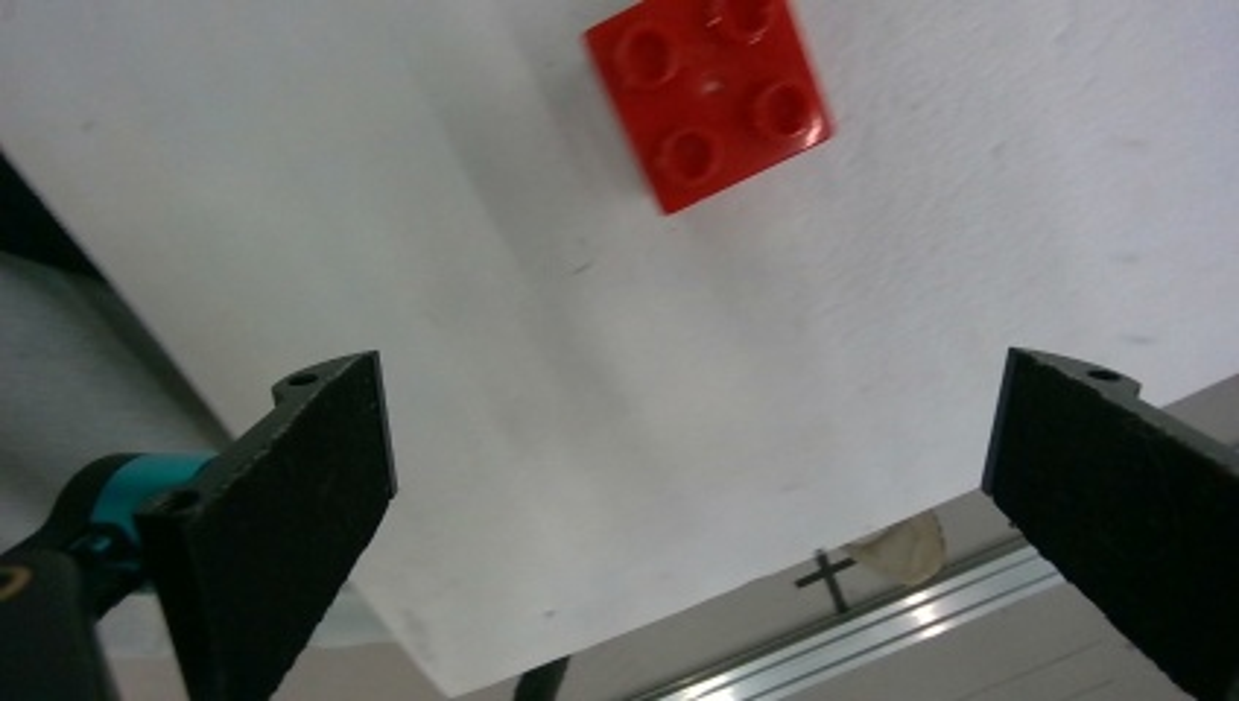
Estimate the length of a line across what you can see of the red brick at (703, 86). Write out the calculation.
Actual span ≈ 3.1 cm
Edges: (623, 123), (801, 42)
Span in pixels = √((801 − 623)² + (123 − 42)²) = 196 px
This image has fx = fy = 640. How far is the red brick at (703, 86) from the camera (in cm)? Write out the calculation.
Distance from the camera = focal length × actual span ÷ span in pixels = 640 × 3.1 ÷ 196 = 10.1 cm
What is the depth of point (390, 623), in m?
0.181
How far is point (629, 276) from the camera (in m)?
0.154
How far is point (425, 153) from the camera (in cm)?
14.2
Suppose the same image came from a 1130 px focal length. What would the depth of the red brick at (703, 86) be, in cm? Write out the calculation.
Distance from the camera = focal length × actual span ÷ span in pixels = 1130 × 3.1 ÷ 196 = 17.9 cm
